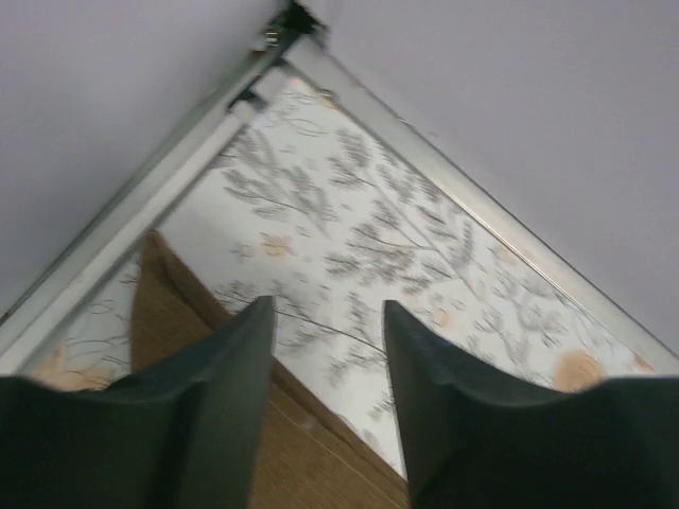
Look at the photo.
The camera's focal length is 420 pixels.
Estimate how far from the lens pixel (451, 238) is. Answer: Relative to the camera, pixel (451, 238) sits at a depth of 23.4 centimeters.
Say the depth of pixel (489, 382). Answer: The range from the camera to pixel (489, 382) is 7.5 centimeters.
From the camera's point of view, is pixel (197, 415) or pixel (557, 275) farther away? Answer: Looking at pixel (557, 275) and pixel (197, 415), the one further back is pixel (557, 275).
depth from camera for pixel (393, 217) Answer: Measured from the camera, pixel (393, 217) is 22.8 centimeters away.
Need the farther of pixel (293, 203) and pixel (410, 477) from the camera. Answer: Ranking pixel (293, 203) and pixel (410, 477) by depth, the farther comes out as pixel (293, 203).
